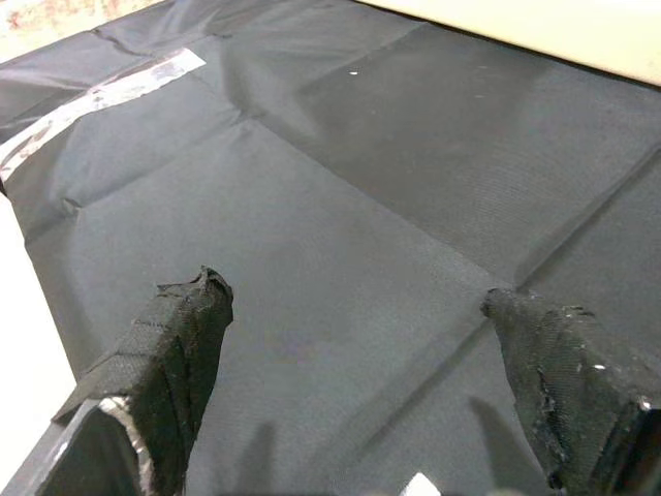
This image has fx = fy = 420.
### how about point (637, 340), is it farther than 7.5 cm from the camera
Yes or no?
yes

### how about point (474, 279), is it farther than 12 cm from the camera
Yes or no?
yes

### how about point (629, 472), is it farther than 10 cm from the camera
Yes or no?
no

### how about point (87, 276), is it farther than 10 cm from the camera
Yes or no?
yes

